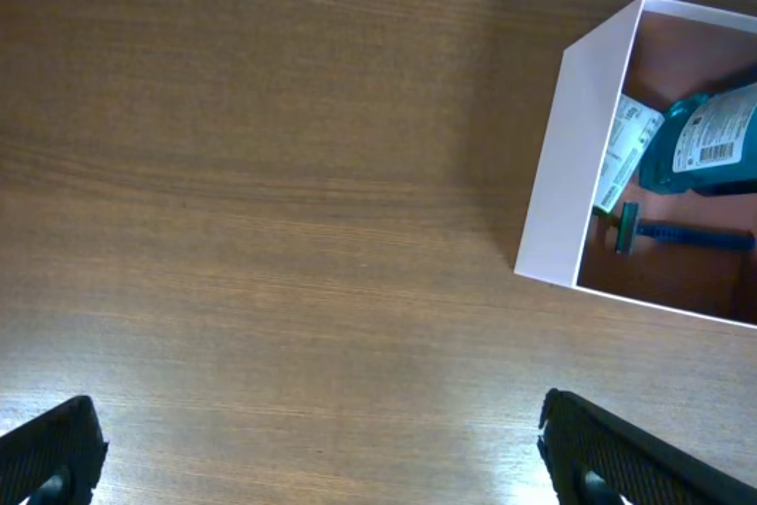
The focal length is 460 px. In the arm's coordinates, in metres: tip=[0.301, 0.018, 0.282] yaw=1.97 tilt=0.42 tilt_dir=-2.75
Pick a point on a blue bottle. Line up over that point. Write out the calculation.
Blue bottle: pixel (712, 155)
Going straight down, the gripper lands at: (325, 284)
Error right in the picture ~ 0.263 m
Error up in the picture ~ 0.096 m
Picture right, in the arm's axes = (cos(yaw), sin(yaw)) = (cos(1.97), sin(1.97)) = (-0.389, 0.921)
Picture up, in the arm's axes = (-sin(yaw), cos(yaw)) = (-0.921, -0.389)
Move = error right * picture right + error up * picture up = 0.263 * (-0.389, 0.921) + 0.096 * (-0.921, -0.389) = (-0.191, 0.205) m
Goal = tip + move = (0.301, 0.018) + (-0.191, 0.205) = (0.110, 0.223) m
Length of the move = sqrt((-0.191)**2 + 0.205**2) = 0.280 m
Lined up before the move (within 0.02 m)? 0.280 >= 0.02, so no
